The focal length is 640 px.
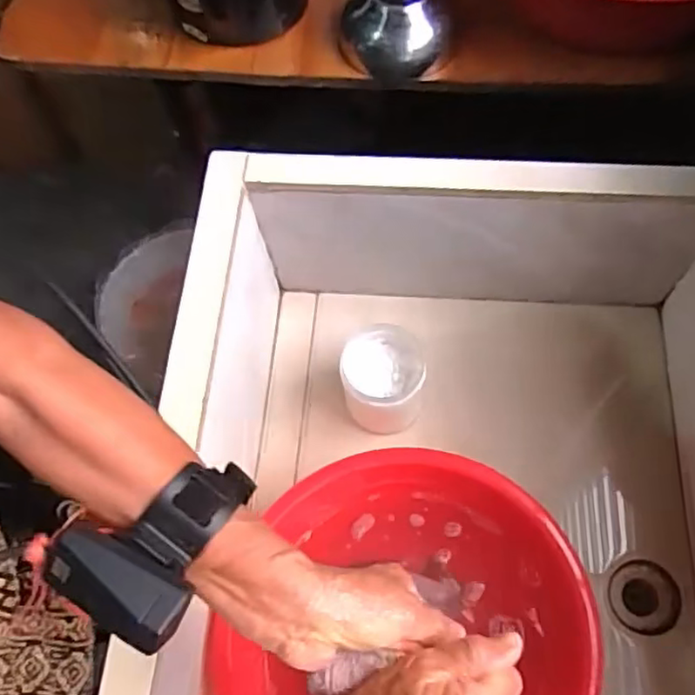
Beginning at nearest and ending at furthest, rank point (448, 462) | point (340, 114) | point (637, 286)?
1. point (448, 462)
2. point (637, 286)
3. point (340, 114)

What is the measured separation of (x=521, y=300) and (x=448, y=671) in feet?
1.588

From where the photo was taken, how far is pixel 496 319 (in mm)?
731

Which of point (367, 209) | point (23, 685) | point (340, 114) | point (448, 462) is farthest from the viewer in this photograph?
point (340, 114)

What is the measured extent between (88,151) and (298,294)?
863 mm

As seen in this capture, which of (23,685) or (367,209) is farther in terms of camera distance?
(367,209)

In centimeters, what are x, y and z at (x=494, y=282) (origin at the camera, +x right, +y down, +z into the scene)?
(16.3, -7.1, 70.5)

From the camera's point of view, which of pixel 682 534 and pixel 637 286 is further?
pixel 637 286

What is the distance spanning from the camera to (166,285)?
3.898 feet

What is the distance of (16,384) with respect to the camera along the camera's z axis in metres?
0.325

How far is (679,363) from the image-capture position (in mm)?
672

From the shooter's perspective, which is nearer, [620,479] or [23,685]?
[23,685]

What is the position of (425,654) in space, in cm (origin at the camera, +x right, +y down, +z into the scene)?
(4.3, 16.8, 34.0)

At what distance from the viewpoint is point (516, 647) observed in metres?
0.337

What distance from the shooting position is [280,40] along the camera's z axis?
700mm

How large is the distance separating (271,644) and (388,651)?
0.066 metres

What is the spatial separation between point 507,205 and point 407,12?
222 millimetres

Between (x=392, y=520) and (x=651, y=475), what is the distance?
28.2 centimetres

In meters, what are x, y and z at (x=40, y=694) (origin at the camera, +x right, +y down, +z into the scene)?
(-0.182, 0.207, 0.381)

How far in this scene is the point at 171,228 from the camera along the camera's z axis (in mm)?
1032

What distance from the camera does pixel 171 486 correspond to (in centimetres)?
33.5

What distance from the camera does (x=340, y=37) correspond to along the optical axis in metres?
0.687

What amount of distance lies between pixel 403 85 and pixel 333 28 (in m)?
0.099
